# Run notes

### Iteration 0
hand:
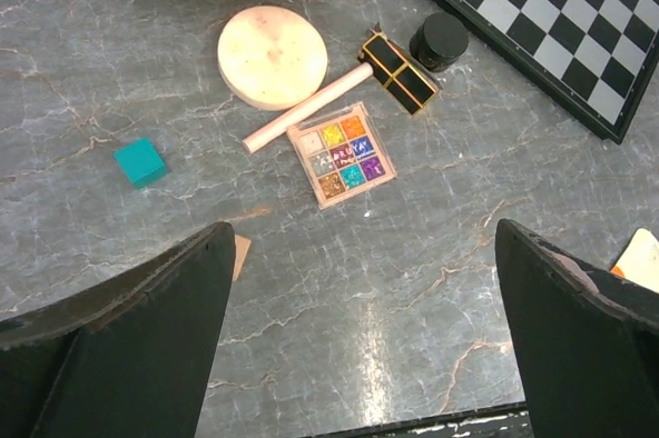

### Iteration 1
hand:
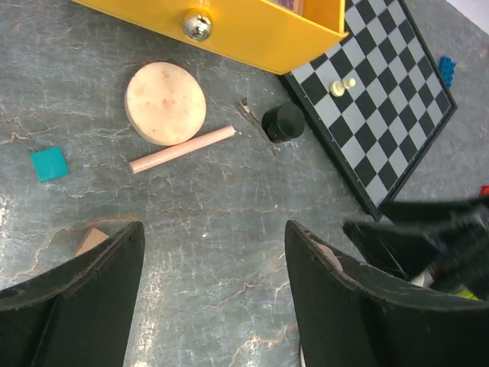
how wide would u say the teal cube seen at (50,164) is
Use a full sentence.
The width of the teal cube seen at (50,164) is 0.026 metres.
